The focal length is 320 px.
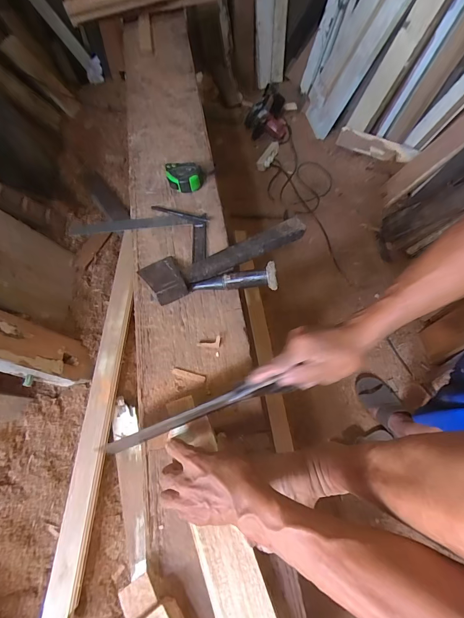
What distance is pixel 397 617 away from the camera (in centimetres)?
25.0

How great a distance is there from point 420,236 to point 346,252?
32.0 cm

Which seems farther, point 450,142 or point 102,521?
point 450,142

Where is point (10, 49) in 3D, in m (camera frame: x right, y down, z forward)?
(-0.872, -1.022, 1.283)

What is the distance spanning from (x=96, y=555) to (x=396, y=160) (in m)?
2.222

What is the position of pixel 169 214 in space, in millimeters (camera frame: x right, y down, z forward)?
(-134, -203, 696)

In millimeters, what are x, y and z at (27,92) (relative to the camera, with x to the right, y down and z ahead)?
(-856, -909, 1367)

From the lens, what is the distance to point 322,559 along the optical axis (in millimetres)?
297

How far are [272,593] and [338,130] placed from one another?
2.272 m

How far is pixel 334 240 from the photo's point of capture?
154.2 cm

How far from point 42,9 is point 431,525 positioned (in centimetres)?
210.9

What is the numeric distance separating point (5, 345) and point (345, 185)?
5.735 feet

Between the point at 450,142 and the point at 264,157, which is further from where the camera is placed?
the point at 264,157

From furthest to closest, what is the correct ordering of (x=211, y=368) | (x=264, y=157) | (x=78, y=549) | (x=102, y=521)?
(x=264, y=157) → (x=102, y=521) → (x=78, y=549) → (x=211, y=368)

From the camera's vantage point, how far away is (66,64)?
5.287 ft

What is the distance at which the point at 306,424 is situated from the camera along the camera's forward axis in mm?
1180

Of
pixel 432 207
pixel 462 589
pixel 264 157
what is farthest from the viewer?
pixel 264 157

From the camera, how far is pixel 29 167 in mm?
1277

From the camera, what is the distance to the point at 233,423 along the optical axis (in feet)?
1.697

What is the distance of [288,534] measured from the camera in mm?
324

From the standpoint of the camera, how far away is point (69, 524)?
2.678ft

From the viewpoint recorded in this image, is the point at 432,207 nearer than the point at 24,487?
No

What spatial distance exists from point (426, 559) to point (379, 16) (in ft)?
8.205
